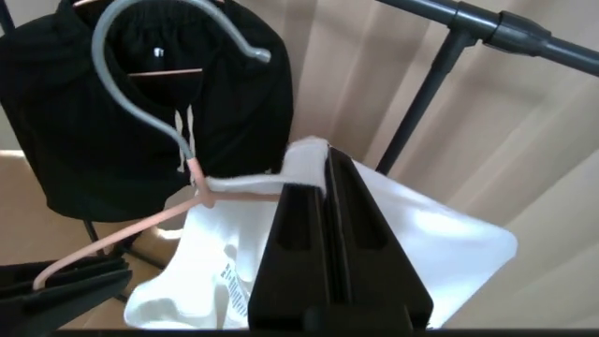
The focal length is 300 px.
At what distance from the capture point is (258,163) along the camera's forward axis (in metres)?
0.75

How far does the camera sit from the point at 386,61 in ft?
2.04

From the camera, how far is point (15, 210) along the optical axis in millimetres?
1282

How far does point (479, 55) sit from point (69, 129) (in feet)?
2.40

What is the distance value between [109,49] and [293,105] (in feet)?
1.35

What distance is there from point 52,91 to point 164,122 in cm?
15.1

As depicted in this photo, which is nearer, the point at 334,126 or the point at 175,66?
the point at 175,66

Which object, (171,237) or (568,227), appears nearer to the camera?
(568,227)

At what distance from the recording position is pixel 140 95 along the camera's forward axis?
45.4 centimetres

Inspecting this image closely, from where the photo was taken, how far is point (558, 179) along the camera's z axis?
2.147ft

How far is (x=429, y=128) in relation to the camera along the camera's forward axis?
2.387 ft

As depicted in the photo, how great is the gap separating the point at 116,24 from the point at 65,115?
156 millimetres

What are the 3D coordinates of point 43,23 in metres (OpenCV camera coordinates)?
(-0.335, -0.196, 0.400)

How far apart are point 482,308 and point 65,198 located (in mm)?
1289

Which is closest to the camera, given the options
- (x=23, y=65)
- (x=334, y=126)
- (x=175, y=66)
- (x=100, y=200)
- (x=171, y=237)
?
(x=23, y=65)

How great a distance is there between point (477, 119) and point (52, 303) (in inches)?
29.31

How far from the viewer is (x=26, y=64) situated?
40.9cm

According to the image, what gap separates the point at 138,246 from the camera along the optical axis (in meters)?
1.33

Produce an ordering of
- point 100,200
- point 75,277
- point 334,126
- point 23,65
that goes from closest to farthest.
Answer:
point 75,277 < point 23,65 < point 100,200 < point 334,126

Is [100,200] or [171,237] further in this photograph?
[171,237]

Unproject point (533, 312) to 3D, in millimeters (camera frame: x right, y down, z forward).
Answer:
(766, 453, 970)

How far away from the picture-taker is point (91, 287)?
0.20 meters

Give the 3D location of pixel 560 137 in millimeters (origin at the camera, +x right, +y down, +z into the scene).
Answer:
(531, -69, 605)
